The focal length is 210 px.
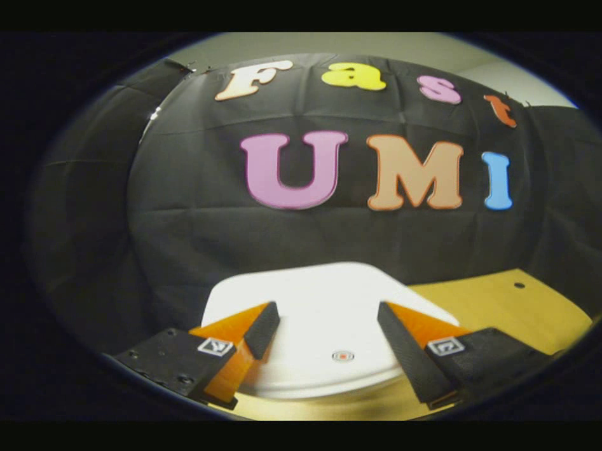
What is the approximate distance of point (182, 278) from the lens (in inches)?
26.16

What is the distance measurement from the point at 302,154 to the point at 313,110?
0.178 meters

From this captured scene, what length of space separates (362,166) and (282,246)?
0.377 metres

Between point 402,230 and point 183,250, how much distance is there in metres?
0.773

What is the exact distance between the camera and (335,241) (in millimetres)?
624

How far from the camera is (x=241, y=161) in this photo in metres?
0.598

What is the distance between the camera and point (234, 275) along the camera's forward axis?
661 millimetres

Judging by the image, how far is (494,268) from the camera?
508 mm

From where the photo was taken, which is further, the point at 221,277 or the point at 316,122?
the point at 221,277

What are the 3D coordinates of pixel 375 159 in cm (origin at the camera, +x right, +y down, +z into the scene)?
(21.9, -23.2, 54.8)

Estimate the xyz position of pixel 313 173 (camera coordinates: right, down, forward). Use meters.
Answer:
(0.033, -0.175, 0.579)

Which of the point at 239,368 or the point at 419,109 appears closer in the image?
the point at 239,368

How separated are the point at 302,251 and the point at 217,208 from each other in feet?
1.055

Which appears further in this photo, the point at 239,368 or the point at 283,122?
the point at 283,122

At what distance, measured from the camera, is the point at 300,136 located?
566 millimetres

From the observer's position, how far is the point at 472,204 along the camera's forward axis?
1.658 feet

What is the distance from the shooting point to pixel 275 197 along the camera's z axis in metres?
0.607

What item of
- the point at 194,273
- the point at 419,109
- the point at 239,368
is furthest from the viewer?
the point at 194,273

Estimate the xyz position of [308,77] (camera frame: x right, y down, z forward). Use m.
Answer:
(0.000, -0.608, 0.542)

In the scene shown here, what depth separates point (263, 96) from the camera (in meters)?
0.565

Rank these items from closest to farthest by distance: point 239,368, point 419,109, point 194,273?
point 239,368 → point 419,109 → point 194,273

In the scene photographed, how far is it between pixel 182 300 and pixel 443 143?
1192mm

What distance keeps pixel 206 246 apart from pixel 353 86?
806 mm
